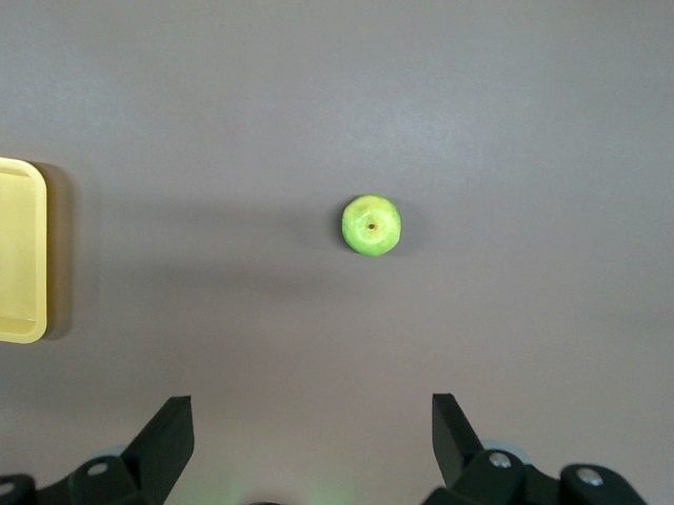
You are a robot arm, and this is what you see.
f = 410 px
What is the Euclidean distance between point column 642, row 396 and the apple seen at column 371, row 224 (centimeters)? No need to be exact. ~51 centimeters.
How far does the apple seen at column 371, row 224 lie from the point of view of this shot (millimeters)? ~512 millimeters.
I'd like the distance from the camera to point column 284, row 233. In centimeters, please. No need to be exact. ~58 centimeters.
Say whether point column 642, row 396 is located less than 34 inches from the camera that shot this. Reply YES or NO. YES.
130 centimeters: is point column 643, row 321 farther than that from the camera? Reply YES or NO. NO.
